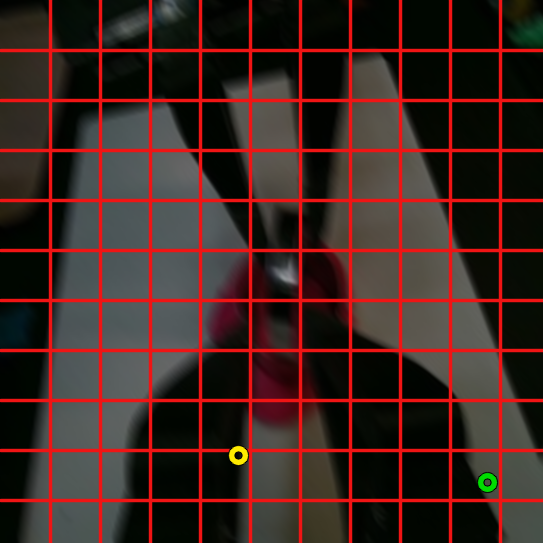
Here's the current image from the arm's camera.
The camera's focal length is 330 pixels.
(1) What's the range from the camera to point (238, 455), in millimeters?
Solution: 108 millimeters
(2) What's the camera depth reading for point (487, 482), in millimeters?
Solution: 167 millimeters
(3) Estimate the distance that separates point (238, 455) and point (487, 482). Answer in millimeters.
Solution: 139 millimeters
